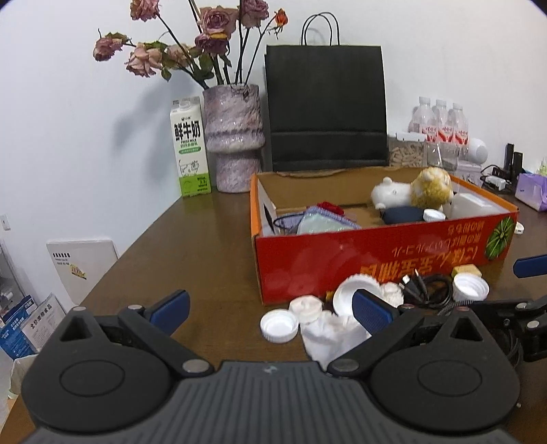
the desk at column 191, row 239/the milk carton at column 190, row 146 closer to camera	The desk
the black paper bag at column 325, row 109/the white cap at column 279, row 325 farther from lens	The black paper bag
Distance (the milk carton at column 190, row 146, the white cap at column 279, row 325)	0.484 m
